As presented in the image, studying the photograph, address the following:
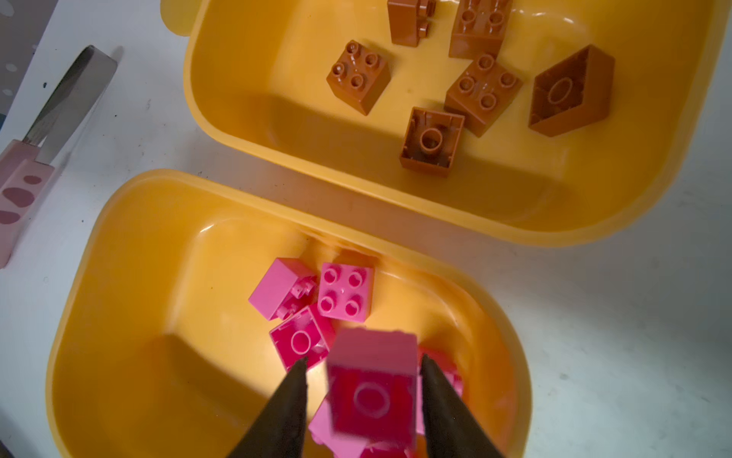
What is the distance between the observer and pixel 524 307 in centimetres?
15.9

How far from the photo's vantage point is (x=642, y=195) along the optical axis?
0.316 ft

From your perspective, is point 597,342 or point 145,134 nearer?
point 597,342

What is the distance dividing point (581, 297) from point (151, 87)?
0.379 metres

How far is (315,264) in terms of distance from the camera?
0.615 feet

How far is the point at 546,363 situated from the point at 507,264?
2.28 inches

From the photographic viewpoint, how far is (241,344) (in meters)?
0.194

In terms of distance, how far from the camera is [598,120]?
139 mm

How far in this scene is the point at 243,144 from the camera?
13.6cm

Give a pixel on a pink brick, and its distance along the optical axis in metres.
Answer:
(372,388), 0.086 metres

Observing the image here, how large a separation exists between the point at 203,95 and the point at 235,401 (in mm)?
197

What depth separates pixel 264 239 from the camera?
0.647 ft

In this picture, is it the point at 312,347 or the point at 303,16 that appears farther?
the point at 303,16

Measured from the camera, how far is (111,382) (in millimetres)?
172

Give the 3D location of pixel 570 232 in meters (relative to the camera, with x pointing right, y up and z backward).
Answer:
(0.081, -0.002, -0.100)

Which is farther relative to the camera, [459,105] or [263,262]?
[263,262]

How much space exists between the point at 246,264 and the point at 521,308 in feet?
0.636

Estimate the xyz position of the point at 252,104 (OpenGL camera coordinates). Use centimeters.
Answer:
(-8.5, 8.7, -19.7)
